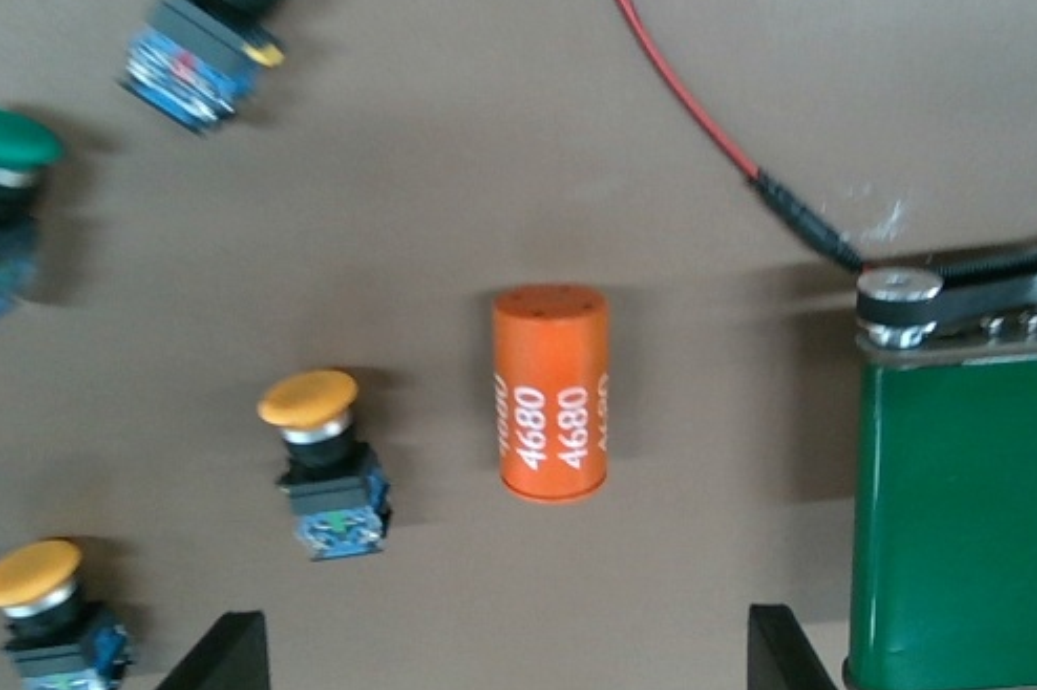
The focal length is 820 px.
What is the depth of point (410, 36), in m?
0.305
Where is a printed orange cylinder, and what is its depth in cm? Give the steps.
Location: (551, 328)
Edges: (551, 286), (551, 502)
Size in pixels = 502 - 286 = 216 px
Actual size: about 8.7 cm
Distance = focal length * actual size / size in pixels = 820 * 8.7 / 216 = 33.0 cm
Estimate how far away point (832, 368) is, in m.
0.357
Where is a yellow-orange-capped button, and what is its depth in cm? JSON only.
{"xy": [19, 579], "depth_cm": 35.7}
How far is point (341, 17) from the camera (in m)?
0.303
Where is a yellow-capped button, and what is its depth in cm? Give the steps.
Location: (303, 401)
Edges: (263, 399), (353, 399)
Size in pixels = 353 - 263 = 90 px
Actual size: about 3.8 cm
Distance = focal length * actual size / size in pixels = 820 * 3.8 / 90 = 34.6 cm
